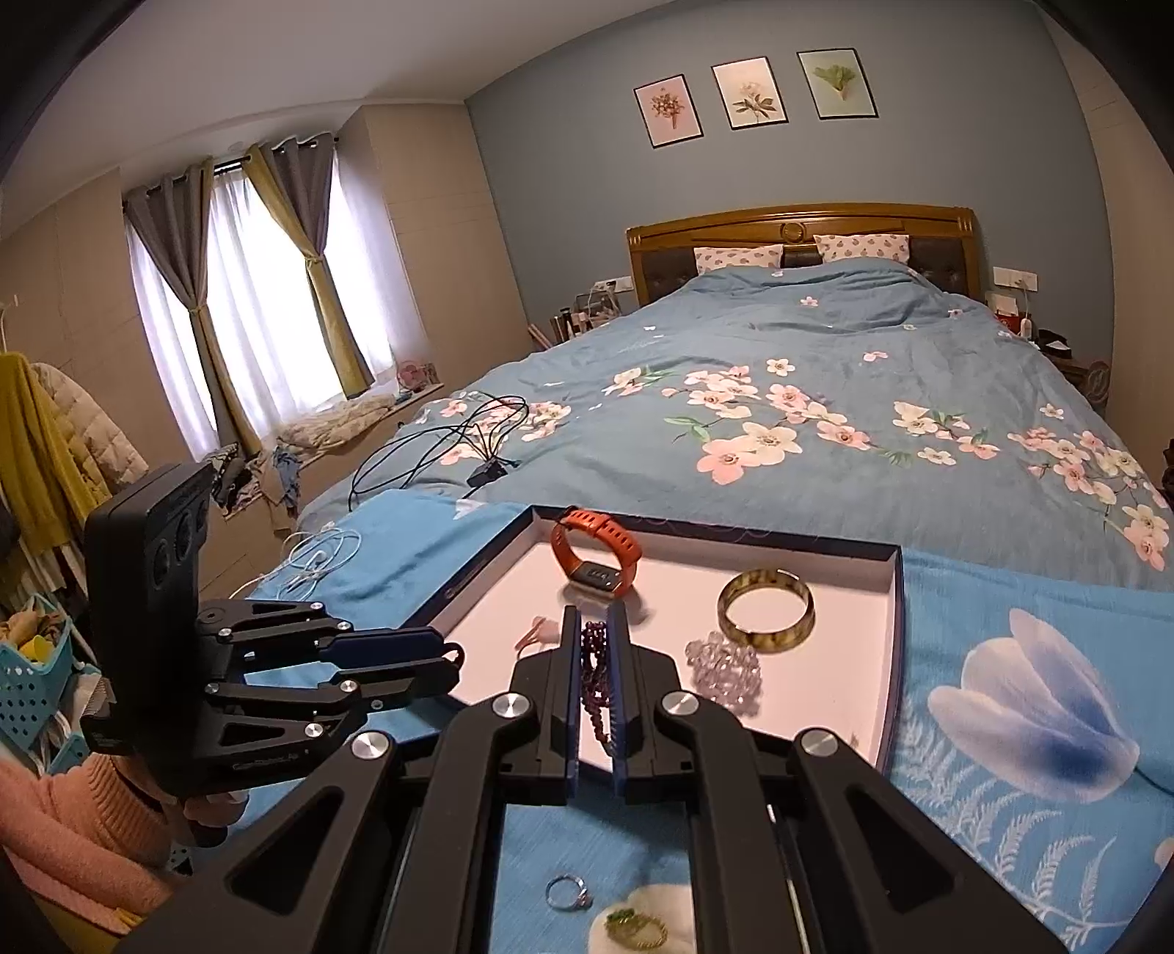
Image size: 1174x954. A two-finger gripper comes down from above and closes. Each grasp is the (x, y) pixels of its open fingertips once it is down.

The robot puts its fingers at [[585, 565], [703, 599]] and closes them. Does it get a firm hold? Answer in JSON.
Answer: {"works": false, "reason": "finger_hits_object"}

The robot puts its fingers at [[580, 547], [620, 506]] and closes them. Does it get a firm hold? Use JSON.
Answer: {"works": false, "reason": "finger_hits_object"}

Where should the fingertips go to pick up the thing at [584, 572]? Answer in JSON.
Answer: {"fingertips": [[547, 542], [650, 567]]}

